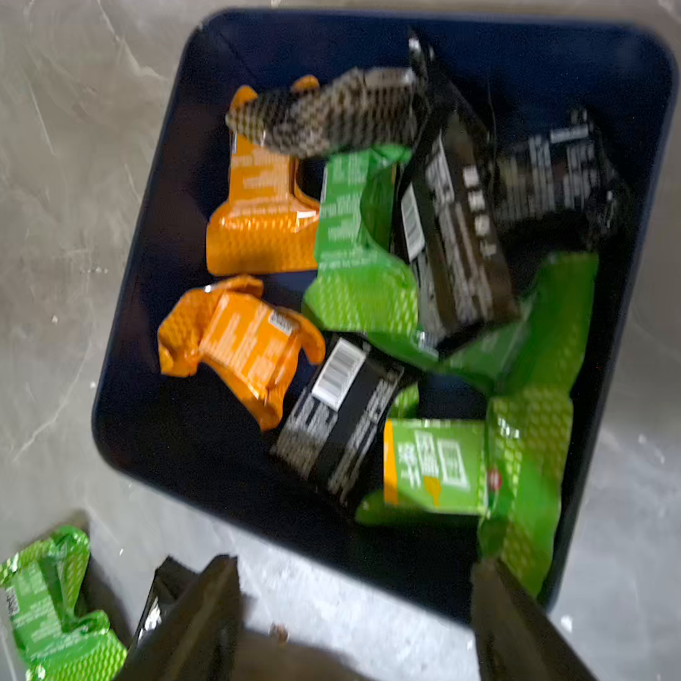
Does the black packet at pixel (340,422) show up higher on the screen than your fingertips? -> yes
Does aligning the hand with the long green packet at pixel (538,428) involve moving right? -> yes
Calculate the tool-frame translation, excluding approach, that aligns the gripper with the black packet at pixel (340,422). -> 0.5 centimeters to the left, 2.7 centimeters down
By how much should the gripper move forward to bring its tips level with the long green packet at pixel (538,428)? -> 6.1 centimeters
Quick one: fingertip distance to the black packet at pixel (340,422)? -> 9.4 centimeters
